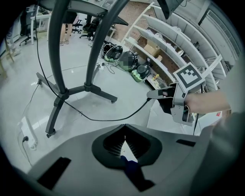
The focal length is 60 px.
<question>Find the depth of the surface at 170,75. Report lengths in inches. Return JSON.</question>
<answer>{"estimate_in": 39.5}</answer>
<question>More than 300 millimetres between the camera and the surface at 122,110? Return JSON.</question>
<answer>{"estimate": true}</answer>
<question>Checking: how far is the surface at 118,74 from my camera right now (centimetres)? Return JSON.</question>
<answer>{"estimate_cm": 102.1}</answer>
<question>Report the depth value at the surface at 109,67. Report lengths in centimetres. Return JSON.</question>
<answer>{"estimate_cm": 100.5}</answer>
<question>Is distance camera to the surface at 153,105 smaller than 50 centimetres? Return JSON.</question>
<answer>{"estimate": false}</answer>
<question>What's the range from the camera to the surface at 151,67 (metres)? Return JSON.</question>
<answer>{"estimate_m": 1.652}</answer>
